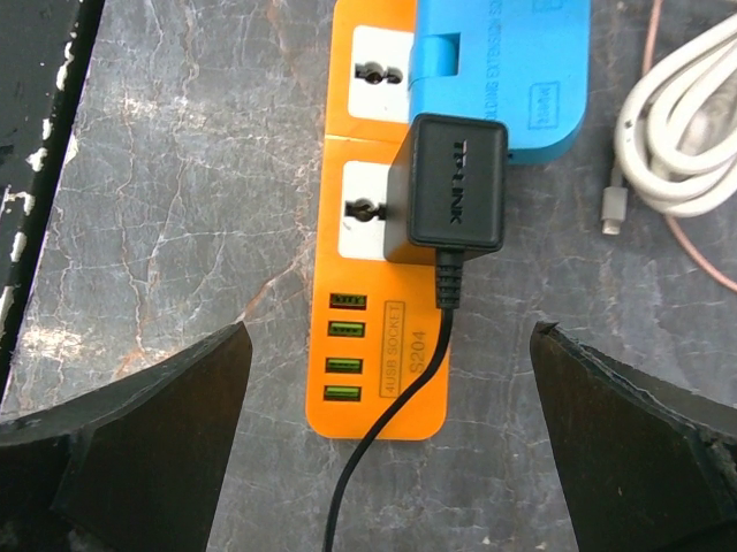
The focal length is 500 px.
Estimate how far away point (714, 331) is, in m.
0.223
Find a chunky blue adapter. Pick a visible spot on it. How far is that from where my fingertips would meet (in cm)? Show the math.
Where the fingertips would meet: pixel (389, 333), depth ≈ 15.0 cm
Chunky blue adapter: pixel (500, 48), depth ≈ 15.6 cm
Ahead = object depth - fingertip depth = 15.6 - 15.0 = 0.6 cm
Right of the fingertips ≈ 3.5 cm
Down from the fingertips ≈ -8.9 cm
Straight-line distance = sqrt(ahead^2 + right^2 + down^2) = sqrt(0.6^2 + 3.5^2 + (-8.9)^2) = 9.6 cm
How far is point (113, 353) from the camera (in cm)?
18.8
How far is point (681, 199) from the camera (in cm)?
18.1
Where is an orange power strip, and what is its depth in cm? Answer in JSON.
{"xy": [374, 313], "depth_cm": 16.9}
